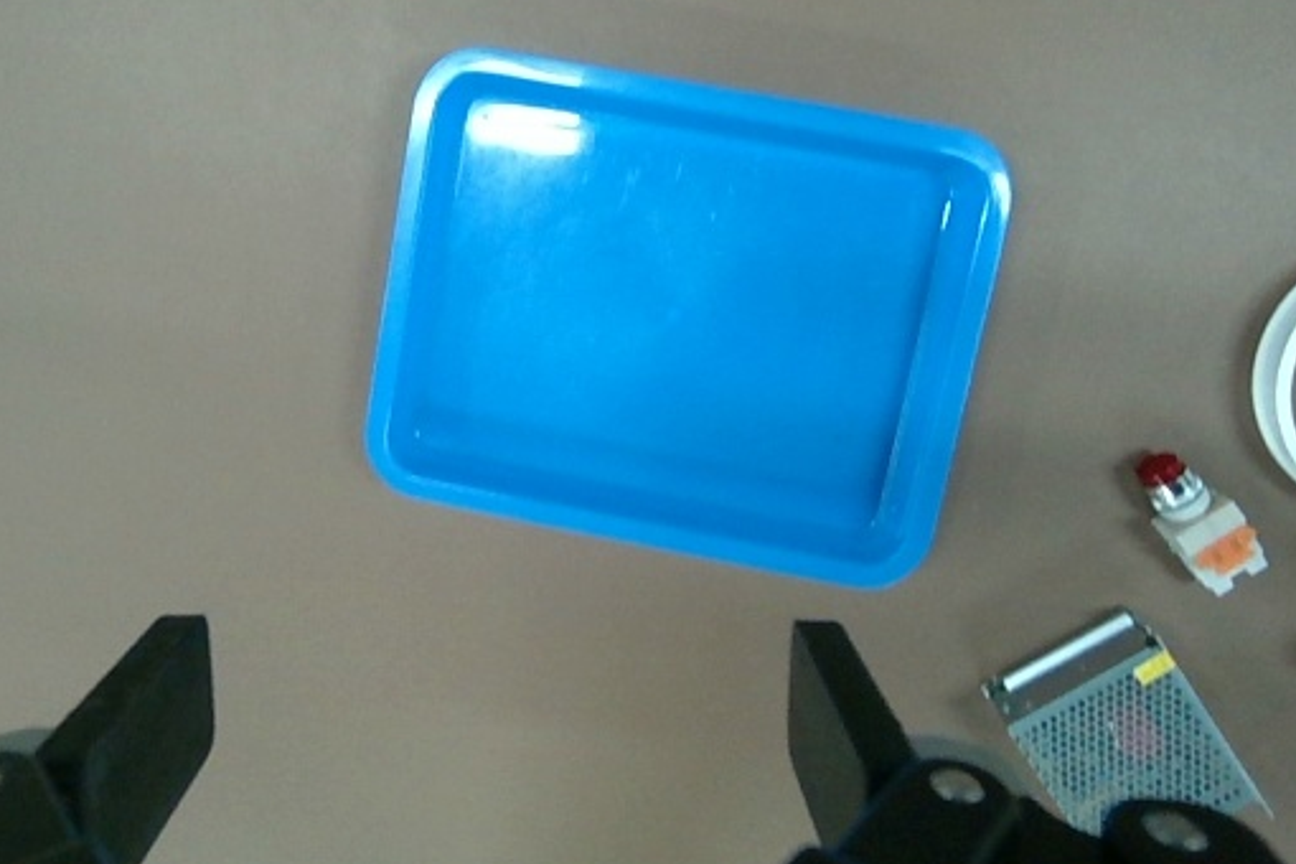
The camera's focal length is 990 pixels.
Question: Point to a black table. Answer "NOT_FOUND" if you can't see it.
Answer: NOT_FOUND

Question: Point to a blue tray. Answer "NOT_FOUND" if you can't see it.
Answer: column 682, row 321

